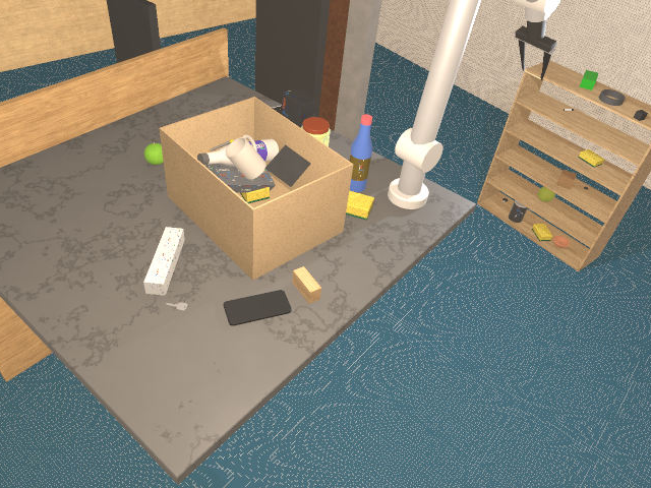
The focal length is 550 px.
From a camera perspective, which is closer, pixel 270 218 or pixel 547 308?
pixel 270 218

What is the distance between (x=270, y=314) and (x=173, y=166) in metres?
0.479

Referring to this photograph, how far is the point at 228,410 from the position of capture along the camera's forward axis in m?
1.061

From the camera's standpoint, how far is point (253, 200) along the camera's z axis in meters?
1.527

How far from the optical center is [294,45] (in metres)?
2.481

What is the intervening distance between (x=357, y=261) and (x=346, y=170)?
0.238m

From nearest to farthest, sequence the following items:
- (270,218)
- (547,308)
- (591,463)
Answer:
1. (270,218)
2. (591,463)
3. (547,308)

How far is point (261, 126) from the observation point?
156.0 cm

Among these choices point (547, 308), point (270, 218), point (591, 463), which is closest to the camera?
point (270, 218)

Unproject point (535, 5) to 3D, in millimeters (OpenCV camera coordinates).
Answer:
(559, -636, 1483)

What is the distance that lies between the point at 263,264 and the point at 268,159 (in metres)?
0.334

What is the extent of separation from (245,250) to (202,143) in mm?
390

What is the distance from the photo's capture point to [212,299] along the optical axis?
49.69 inches

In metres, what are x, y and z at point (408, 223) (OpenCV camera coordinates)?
(0.230, -0.058, 1.533)

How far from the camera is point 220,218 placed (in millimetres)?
1314

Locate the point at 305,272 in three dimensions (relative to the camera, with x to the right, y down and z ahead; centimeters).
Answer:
(-4.8, 6.8, 129.4)

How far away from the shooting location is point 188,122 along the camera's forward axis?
1.419 meters

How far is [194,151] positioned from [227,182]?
161mm

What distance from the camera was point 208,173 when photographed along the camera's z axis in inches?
49.76

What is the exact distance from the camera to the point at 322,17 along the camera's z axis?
232.8 cm

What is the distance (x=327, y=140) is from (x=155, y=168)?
1.705 ft
